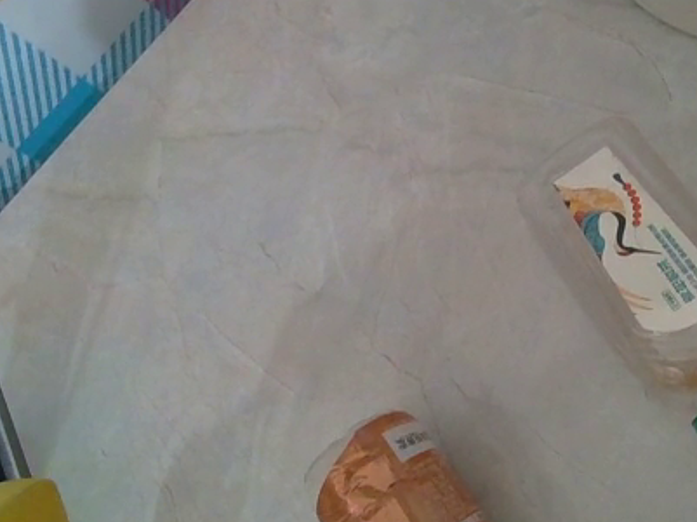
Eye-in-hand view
**What's the distance from my viewpoint to the point at (x=584, y=340)? Use centimeters. Roughly is fine.**
Roughly 30 cm from the viewpoint.

**the depth at the point at (x=265, y=202)? Use centimeters. Roughly is fine.**
43 cm, roughly.

**Say the depth of the point at (x=692, y=84). Use centimeters. Roughly is fine.**
Roughly 31 cm from the viewpoint.

